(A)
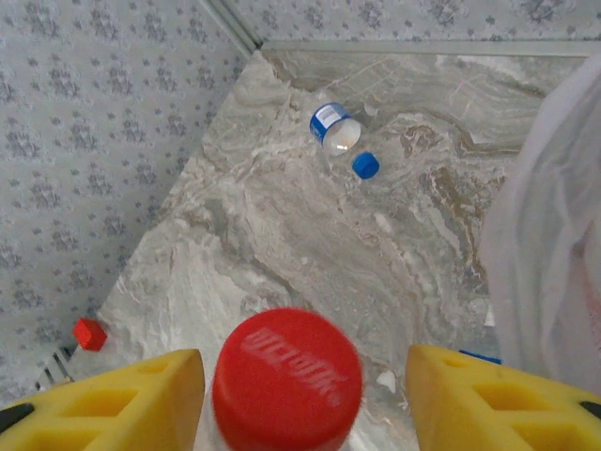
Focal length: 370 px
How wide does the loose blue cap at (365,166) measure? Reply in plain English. Width-wise, the loose blue cap at (365,166) comes in at 0.030 m.
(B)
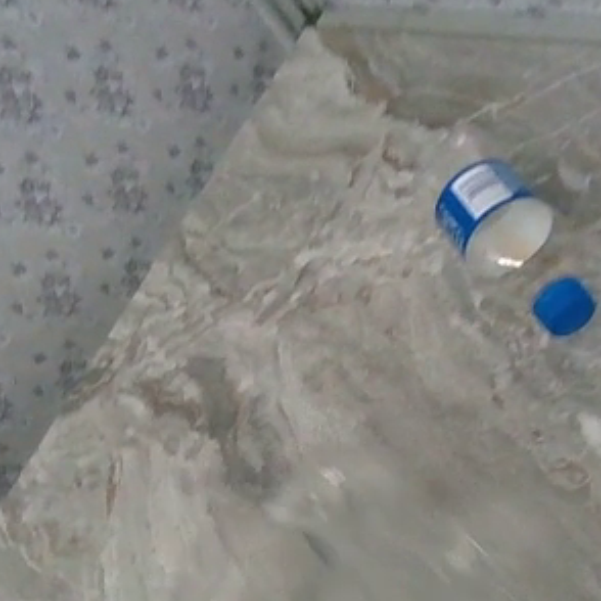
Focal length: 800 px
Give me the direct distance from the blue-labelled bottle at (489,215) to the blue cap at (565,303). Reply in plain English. The Euclidean distance from the blue-labelled bottle at (489,215) to the blue cap at (565,303) measures 0.069 m.
